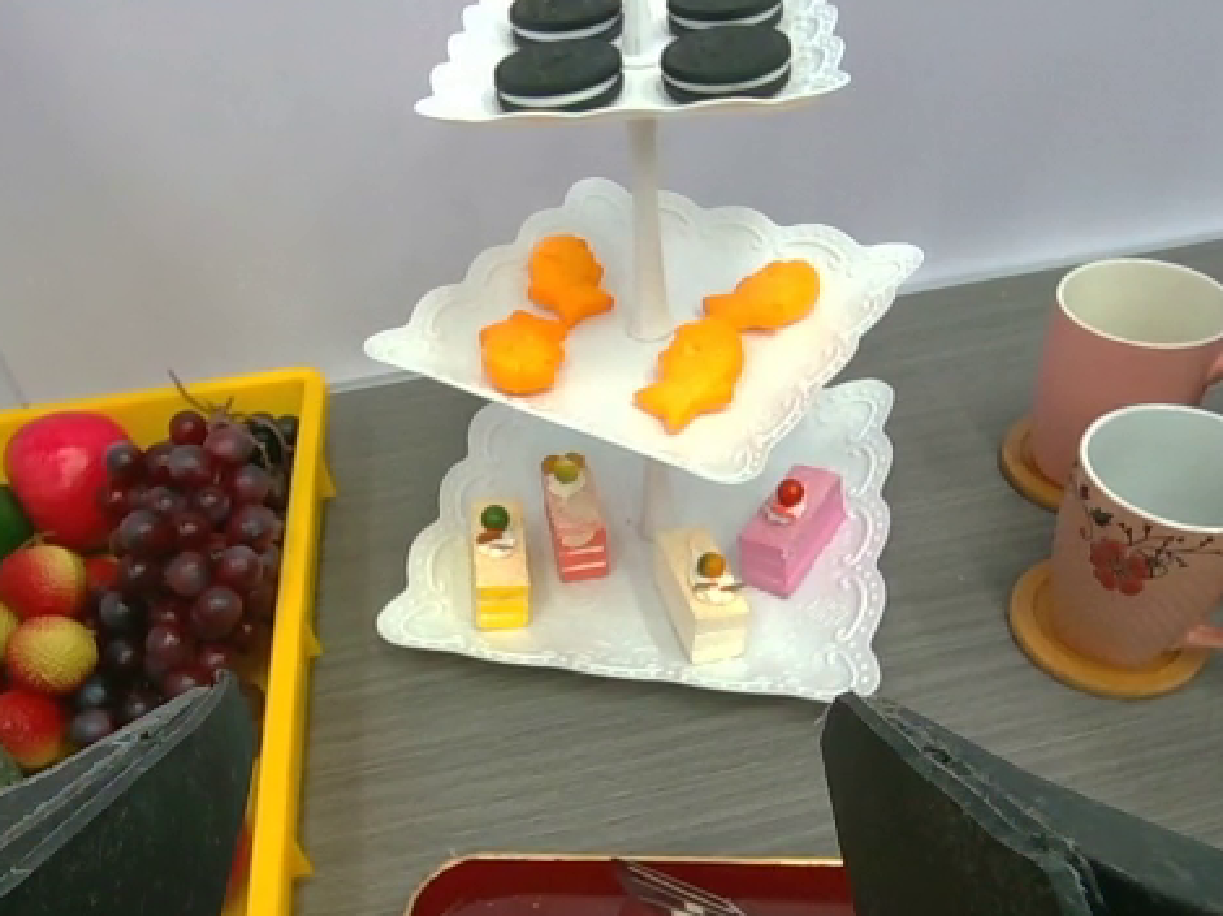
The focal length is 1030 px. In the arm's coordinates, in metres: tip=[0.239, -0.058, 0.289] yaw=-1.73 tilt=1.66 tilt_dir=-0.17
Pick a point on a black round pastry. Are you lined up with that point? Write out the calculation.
Black round pastry: pixel (716, 63)
Spot straight below the gripper: below the picture
Gap right in the picture ≈ 0.056 m
Gap up in the picture ≈ 0.281 m
Picture right, in the arm's axes = (cos(yaw), sin(yaw)) = (cos(-1.73), sin(-1.73)) = (-0.159, -0.987)
Picture up, in the arm's axes = (-sin(yaw), cos(yaw)) = (0.987, -0.159)
Move = gap right * picture right + gap up * picture up = 0.056 * (-0.159, -0.987) + 0.281 * (0.987, -0.159) = (0.268, -0.100) m
Target = tip + move = (0.239, -0.058) + (0.268, -0.100) = (0.507, -0.158) m
Length of the move = sqrt(0.268^2 + (-0.100)^2) = 0.286 m
Lined up (within 0.02 m)? 0.286 >= 0.02, so no
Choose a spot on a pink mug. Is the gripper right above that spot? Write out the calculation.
Pink mug: pixel (1180, 493)
Spot straight below the gripper: below the picture
Gap right in the picture ≈ 0.262 m
Gap up in the picture ≈ 0.256 m
Picture right, in the arm's axes = (cos(yaw), sin(yaw)) = (cos(-1.73), sin(-1.73)) = (-0.159, -0.987)
Picture up, in the arm's axes = (-sin(yaw), cos(yaw)) = (0.987, -0.159)
Move = gap right * picture right + gap up * picture up = 0.262 * (-0.159, -0.987) + 0.256 * (0.987, -0.159) = (0.211, -0.299) m
Target = tip + move = (0.239, -0.058) + (0.211, -0.299) = (0.450, -0.357) m
Length of the move = sqrt(0.211^2 + (-0.299)^2) = 0.366 m
Lined up (within 0.02 m)? 0.366 >= 0.02, so no
